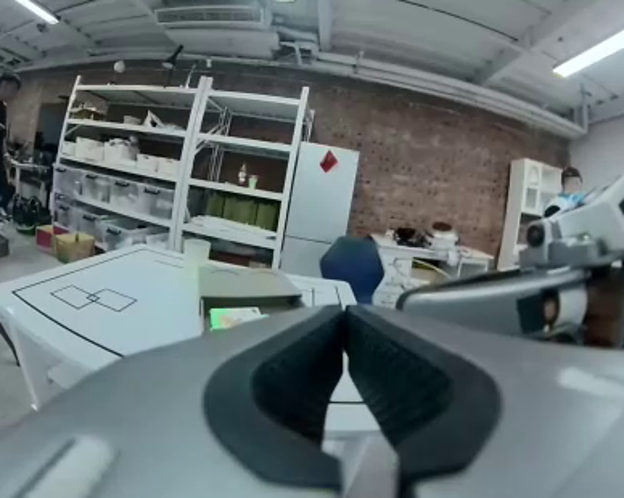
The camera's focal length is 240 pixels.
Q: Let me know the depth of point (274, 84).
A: about 7.8 feet
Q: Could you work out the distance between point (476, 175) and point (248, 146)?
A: about 8.7 feet
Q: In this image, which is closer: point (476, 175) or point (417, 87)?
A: point (417, 87)
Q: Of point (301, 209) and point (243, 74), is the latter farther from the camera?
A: yes
